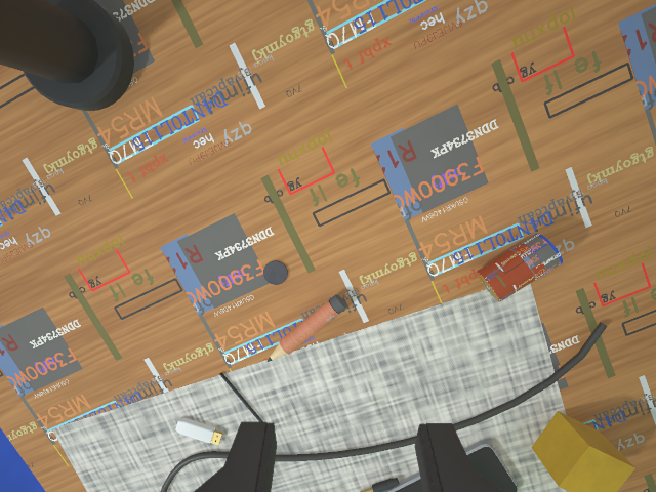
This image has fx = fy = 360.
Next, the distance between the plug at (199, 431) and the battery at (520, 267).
Around 35.1 cm.
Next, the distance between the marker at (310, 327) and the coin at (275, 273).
Around 6.1 cm.
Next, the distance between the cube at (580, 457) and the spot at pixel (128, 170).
Around 48.2 cm.
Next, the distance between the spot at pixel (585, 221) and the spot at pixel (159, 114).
Around 39.6 cm.
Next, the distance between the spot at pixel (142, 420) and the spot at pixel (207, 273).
Around 18.2 cm.
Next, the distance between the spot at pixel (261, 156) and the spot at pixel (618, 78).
Around 31.0 cm.
